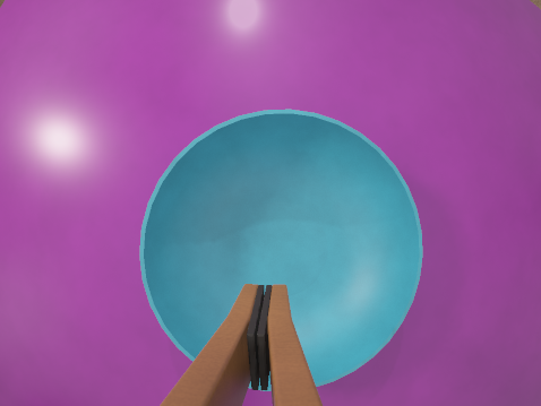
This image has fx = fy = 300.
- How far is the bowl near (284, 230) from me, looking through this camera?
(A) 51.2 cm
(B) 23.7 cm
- (B)
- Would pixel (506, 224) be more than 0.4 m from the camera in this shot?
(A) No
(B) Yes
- (A)
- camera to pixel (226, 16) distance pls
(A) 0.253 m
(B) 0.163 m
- (A)
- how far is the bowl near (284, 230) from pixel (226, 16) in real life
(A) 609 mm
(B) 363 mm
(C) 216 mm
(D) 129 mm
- (C)
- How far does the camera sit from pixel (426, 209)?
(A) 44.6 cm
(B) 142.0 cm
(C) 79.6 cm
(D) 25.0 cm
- (D)
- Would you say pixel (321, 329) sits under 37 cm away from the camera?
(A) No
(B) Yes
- (B)
